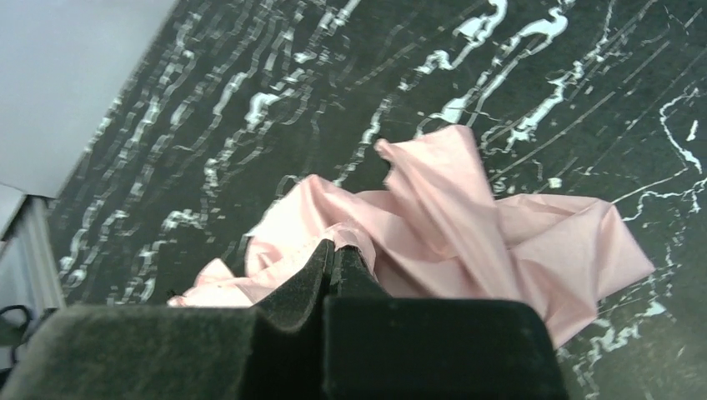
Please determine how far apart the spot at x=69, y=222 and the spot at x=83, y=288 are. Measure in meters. Straight line: 0.113 meters.
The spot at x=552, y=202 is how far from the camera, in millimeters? Roughly 198 millimeters.
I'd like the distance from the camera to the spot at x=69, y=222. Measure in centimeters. Close to 49.1 centimeters.
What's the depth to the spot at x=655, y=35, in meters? It's about 0.194 meters away.
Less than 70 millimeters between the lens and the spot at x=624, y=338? No
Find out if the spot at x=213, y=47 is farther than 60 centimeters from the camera No
